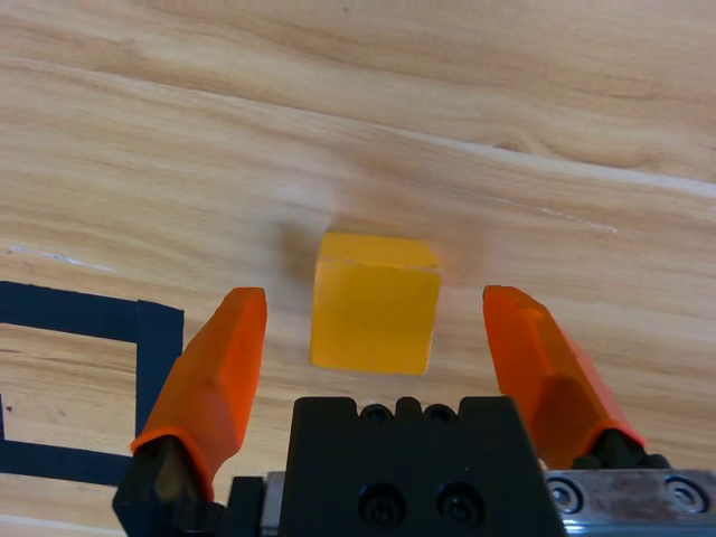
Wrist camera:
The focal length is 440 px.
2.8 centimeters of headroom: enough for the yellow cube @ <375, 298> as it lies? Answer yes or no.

No.

